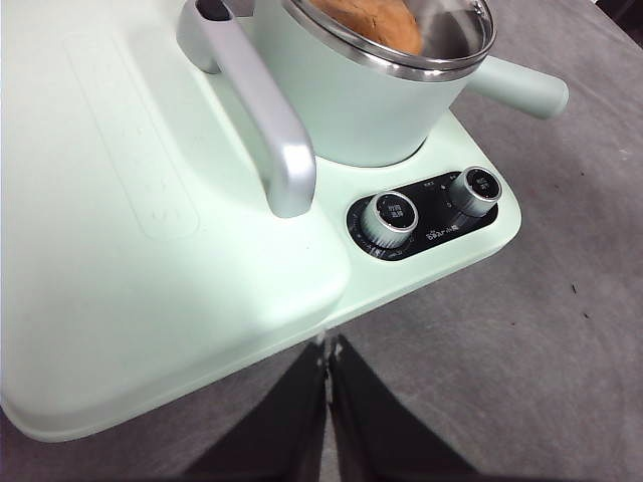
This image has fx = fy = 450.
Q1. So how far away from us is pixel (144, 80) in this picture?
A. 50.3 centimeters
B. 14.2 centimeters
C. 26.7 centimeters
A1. C

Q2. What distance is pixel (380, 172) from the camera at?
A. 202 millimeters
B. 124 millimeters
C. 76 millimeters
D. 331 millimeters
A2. D

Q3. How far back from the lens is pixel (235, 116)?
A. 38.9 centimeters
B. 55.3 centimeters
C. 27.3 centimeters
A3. C

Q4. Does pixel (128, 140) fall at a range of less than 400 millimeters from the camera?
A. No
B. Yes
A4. B

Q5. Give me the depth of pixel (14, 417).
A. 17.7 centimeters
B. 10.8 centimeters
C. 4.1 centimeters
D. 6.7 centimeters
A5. A

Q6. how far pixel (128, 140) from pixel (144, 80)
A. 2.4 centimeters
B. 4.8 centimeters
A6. B

